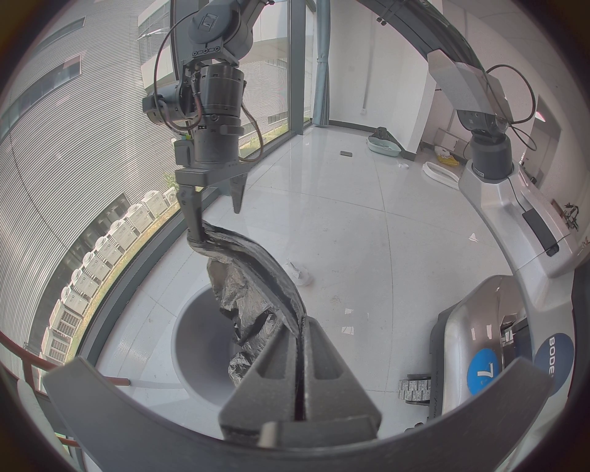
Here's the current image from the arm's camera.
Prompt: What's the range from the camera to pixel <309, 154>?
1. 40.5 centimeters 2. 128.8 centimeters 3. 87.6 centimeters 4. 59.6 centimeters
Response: 2. 128.8 centimeters

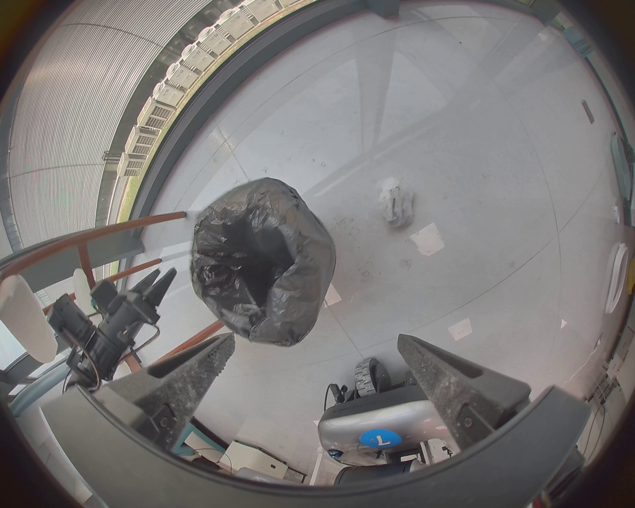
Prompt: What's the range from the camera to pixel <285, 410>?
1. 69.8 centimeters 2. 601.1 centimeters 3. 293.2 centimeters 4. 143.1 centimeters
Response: 1. 69.8 centimeters

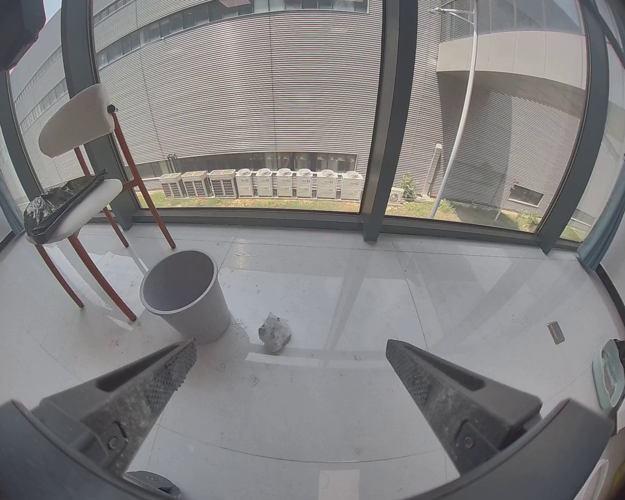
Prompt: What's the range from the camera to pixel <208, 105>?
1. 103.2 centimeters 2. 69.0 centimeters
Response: 2. 69.0 centimeters

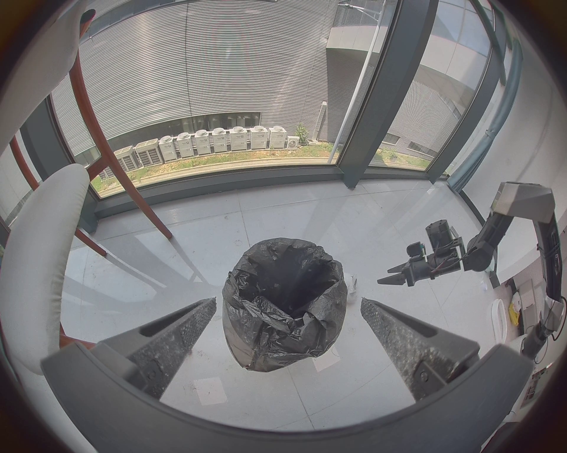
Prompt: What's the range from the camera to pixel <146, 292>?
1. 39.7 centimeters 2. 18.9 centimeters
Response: 1. 39.7 centimeters

